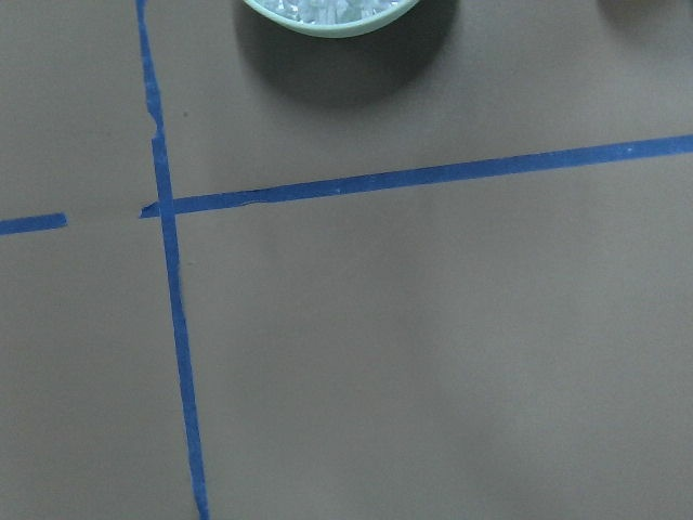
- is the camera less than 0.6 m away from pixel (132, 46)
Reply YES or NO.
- YES.
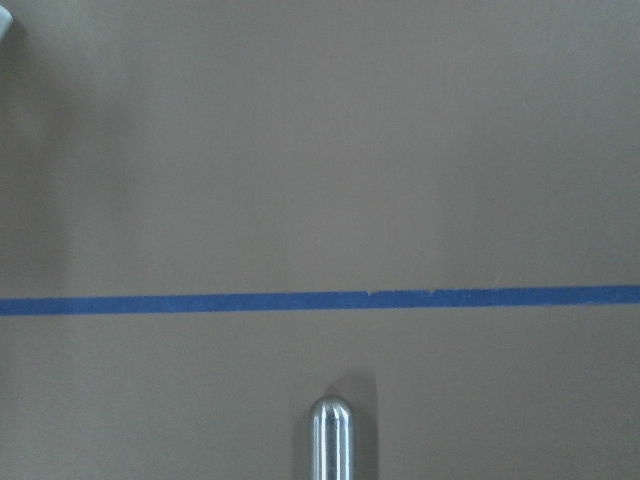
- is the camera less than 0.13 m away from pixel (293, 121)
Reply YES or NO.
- NO.
